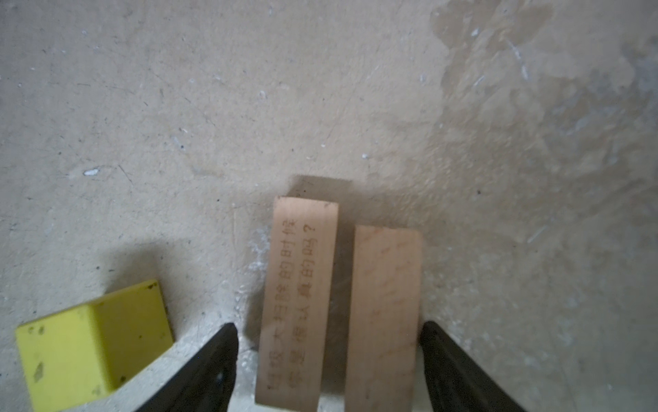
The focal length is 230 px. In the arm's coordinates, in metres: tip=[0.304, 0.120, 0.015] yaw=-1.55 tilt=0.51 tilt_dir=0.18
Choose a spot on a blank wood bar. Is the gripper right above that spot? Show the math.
Blank wood bar: at (385, 309)
Where the gripper would land: (325, 337)
Error right in the image: about 0.022 m
Error up in the image: about 0.014 m
Image right, in the arm's axes = (cos(yaw), sin(yaw)) = (cos(-1.55), sin(-1.55)) = (0.021, -1.000)
Image up, in the arm's axes = (-sin(yaw), cos(yaw)) = (1.000, 0.021)
Move = error right * image right + error up * image up = 0.022 * (0.021, -1.000) + 0.014 * (1.000, 0.021) = (0.014, -0.022) m
New position = tip + move = (0.304, 0.120) + (0.014, -0.022) = (0.318, 0.098) m
Distance to move = sqrt(0.014^2 + (-0.022)^2) = 0.026 m
Lined up (within 0.02 m)? 0.026 >= 0.02, so no
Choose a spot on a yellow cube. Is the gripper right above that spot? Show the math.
Yellow cube: at (85, 348)
Where the gripper would land: (325, 337)
Error right in the image: about -0.077 m
Error up in the image: about 0.006 m (measured parallel to the ground, though from here the point appears below the landing spot)
Image right, in the arm's axes = (cos(yaw), sin(yaw)) = (cos(-1.55), sin(-1.55)) = (0.021, -1.000)
Image up, in the arm's axes = (-sin(yaw), cos(yaw)) = (1.000, 0.021)
Move = error right * image right + error up * image up = -0.077 * (0.021, -1.000) + 0.006 * (1.000, 0.021) = (0.004, 0.077) m
New position = tip + move = (0.304, 0.120) + (0.004, 0.077) = (0.308, 0.197) m
Distance to move = sqrt(0.004^2 + 0.077^2) = 0.077 m
Lined up (within 0.02 m)? 0.077 >= 0.02, so no
